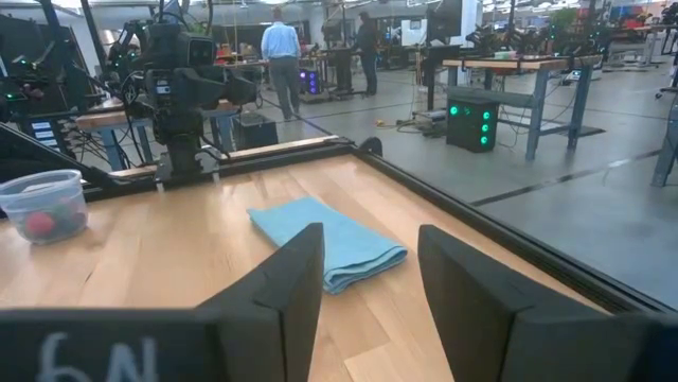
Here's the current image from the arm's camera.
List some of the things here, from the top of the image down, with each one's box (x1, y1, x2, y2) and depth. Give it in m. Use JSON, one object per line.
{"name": "black monitor", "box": [322, 19, 343, 42], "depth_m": 5.043}
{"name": "wooden workbench", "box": [443, 55, 602, 70], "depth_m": 2.748}
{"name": "black computer tower", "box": [299, 69, 323, 94], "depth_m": 5.481}
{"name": "black computer tower", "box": [446, 99, 498, 153], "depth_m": 3.231}
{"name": "wooden workbench", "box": [75, 100, 237, 132], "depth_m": 1.688}
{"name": "black computer tower", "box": [232, 112, 279, 150], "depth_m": 2.500}
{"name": "wooden workbench", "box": [0, 155, 592, 382], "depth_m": 0.470}
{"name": "clear plastic container", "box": [0, 170, 87, 244], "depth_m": 0.487}
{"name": "folded blue cloth", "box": [248, 197, 407, 294], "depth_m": 0.399}
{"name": "red ball", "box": [25, 212, 55, 237], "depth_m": 0.491}

